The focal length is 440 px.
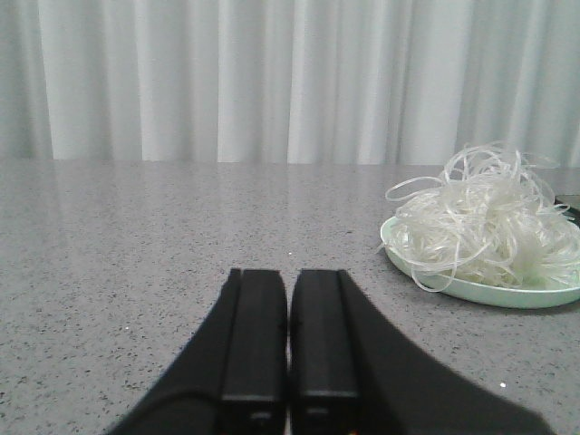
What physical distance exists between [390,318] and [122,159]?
638 mm

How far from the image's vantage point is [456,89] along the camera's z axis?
788 mm

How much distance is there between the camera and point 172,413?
0.064 meters

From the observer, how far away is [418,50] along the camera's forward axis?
31.14 inches

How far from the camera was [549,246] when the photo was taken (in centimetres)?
35.5

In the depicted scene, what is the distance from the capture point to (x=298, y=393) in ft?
0.248

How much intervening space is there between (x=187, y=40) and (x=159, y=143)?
18.4 centimetres

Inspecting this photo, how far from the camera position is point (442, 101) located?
0.796 metres

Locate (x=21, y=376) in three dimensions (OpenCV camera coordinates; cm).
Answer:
(-15.2, 10.1, 25.2)

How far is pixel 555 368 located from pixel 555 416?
45 mm

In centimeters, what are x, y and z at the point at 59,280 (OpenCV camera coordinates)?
(-18.7, 6.7, 36.2)

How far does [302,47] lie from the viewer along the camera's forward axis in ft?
2.480

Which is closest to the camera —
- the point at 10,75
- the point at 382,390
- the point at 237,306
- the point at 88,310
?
the point at 382,390

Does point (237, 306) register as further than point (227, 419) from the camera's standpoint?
Yes

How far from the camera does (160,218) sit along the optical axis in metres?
0.511

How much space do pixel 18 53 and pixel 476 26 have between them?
30.91 inches

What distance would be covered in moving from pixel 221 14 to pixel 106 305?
1.827ft

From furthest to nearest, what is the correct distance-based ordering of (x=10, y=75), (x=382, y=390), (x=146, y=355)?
(x=10, y=75) → (x=146, y=355) → (x=382, y=390)

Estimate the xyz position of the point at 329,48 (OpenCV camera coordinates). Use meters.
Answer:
(0.067, -0.258, 0.772)

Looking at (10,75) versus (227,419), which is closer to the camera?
(227,419)

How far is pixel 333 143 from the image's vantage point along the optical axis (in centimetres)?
82.5

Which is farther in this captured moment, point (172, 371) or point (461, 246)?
point (461, 246)

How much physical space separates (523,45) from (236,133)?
522 mm
